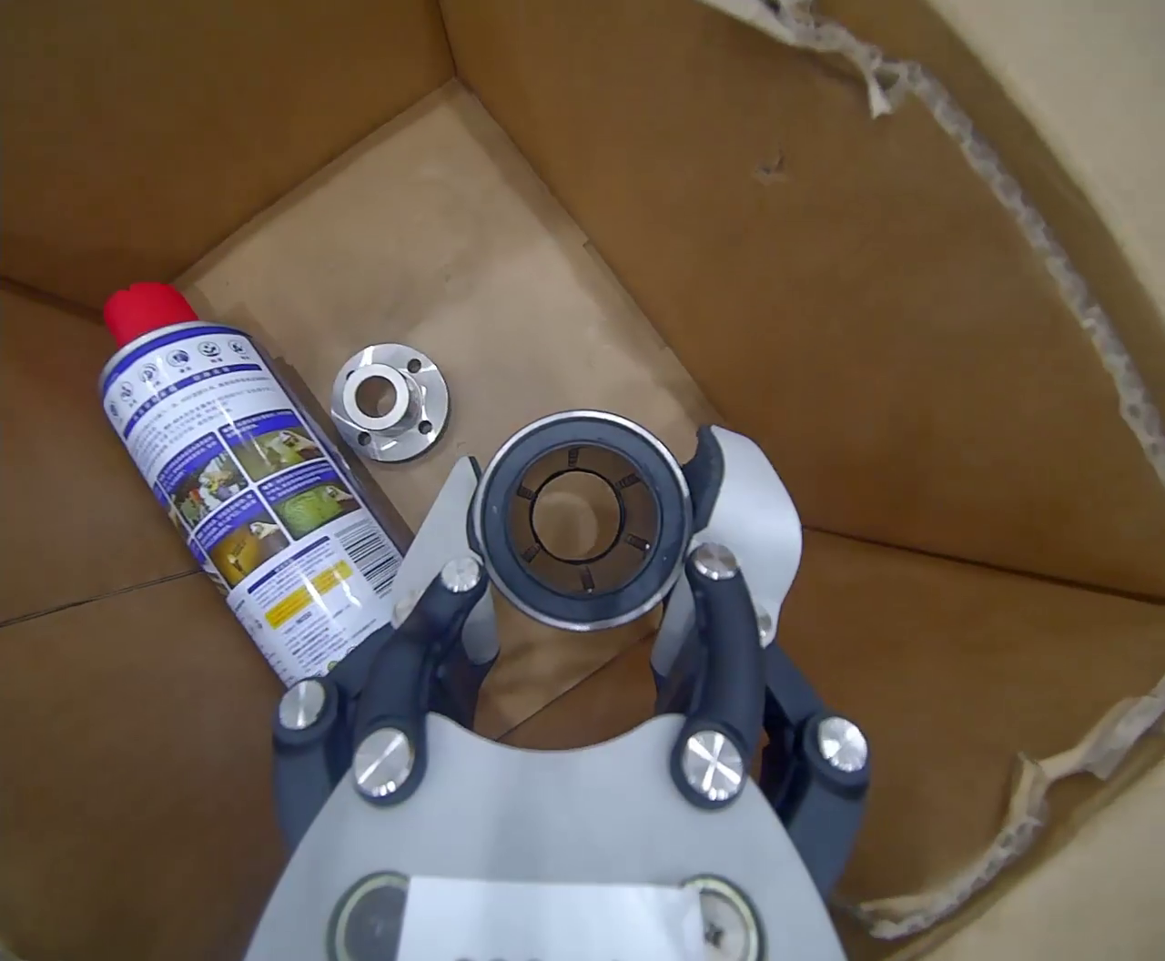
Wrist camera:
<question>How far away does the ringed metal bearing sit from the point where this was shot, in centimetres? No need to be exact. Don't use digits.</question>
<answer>ten centimetres</answer>
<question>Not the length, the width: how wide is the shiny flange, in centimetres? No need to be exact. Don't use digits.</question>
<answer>six centimetres</answer>
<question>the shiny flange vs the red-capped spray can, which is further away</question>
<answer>the shiny flange</answer>
